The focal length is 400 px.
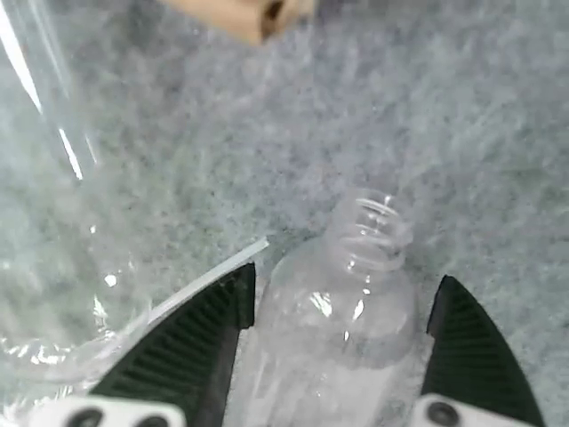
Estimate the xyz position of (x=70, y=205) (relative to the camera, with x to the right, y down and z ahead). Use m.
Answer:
(-0.068, -0.002, 0.132)

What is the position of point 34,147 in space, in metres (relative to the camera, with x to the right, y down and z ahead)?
(-0.075, -0.019, 0.123)

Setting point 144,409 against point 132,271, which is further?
point 132,271

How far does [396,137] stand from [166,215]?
0.077m

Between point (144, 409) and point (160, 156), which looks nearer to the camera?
point (144, 409)

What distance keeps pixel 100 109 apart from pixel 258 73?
0.155 feet

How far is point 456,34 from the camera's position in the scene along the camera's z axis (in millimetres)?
106

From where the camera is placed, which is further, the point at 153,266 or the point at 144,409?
the point at 153,266

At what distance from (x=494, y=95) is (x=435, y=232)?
0.146ft

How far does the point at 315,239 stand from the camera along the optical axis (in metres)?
0.135

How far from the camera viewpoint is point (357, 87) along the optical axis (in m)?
0.114

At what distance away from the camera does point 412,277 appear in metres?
0.139

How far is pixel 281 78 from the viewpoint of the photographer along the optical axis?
0.371 feet

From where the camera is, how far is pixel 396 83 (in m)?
0.113

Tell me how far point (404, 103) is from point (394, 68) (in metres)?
0.010

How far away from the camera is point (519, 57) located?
10.8 cm

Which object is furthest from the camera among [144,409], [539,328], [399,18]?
[539,328]

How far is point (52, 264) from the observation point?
0.465 ft

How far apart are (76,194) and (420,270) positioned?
0.382 feet

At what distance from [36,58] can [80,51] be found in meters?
0.013

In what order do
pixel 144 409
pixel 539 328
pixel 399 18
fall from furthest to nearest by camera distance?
pixel 539 328
pixel 399 18
pixel 144 409

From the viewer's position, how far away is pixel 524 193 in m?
0.125

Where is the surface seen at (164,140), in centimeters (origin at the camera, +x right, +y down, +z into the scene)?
(-3.5, -2.1, 12.2)
